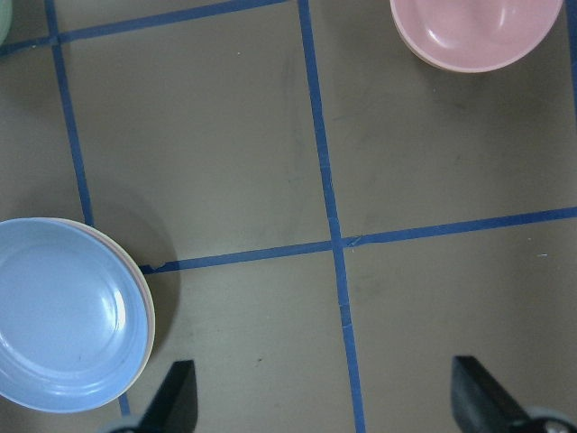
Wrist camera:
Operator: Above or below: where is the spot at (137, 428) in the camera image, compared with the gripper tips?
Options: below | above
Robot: below
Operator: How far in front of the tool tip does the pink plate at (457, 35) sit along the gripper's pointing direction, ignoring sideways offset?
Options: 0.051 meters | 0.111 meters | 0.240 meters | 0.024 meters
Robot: 0.240 meters
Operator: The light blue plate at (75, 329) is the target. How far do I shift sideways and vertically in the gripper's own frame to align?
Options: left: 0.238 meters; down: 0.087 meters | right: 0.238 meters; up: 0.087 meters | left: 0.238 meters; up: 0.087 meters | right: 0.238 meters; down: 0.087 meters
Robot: left: 0.238 meters; down: 0.087 meters
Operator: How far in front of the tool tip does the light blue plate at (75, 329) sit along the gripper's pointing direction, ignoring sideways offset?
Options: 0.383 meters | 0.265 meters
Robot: 0.265 meters
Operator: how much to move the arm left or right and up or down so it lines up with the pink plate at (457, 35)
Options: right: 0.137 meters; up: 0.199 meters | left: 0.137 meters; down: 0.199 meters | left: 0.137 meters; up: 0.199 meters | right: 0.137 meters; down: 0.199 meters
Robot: right: 0.137 meters; up: 0.199 meters
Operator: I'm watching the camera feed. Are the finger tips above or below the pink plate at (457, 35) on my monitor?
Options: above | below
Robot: below
